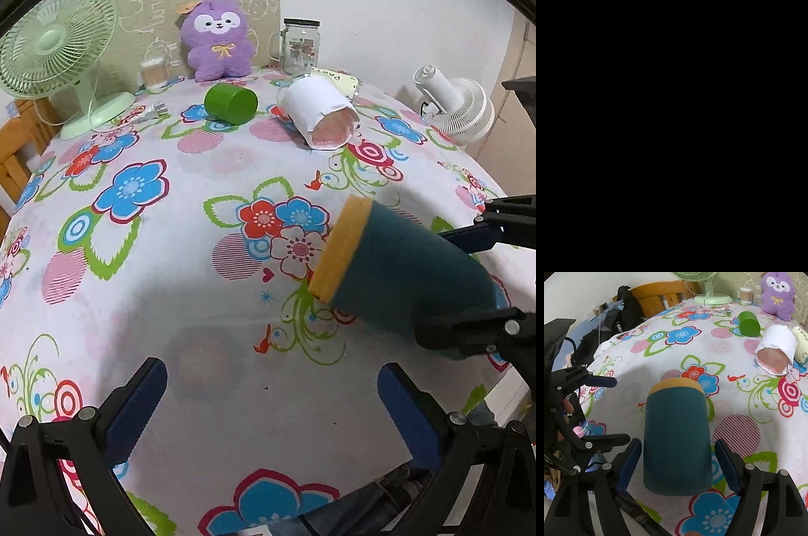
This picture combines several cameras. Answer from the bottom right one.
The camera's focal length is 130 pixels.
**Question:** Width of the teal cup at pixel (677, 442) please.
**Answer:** Around 6 cm across.

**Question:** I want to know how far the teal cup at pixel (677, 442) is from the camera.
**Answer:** Roughly 10 cm from the viewpoint.

